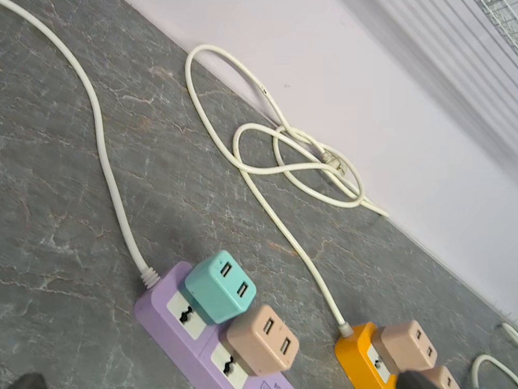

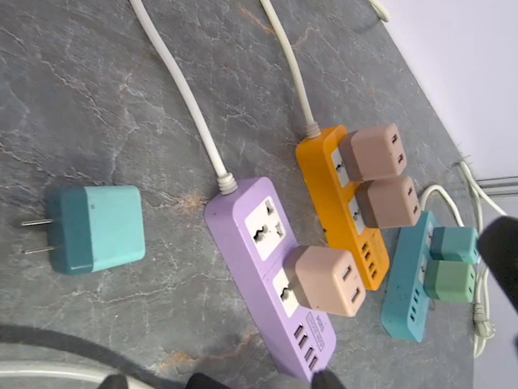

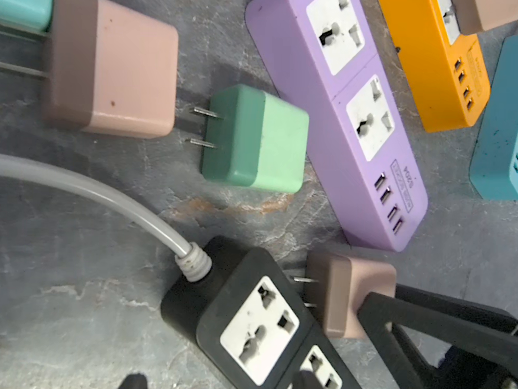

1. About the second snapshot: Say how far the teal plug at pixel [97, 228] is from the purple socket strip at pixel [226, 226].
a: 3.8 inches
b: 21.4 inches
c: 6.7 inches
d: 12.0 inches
a: 3.8 inches
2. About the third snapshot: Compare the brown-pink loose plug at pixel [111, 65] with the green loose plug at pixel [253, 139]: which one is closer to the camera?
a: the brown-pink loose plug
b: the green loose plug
a: the brown-pink loose plug
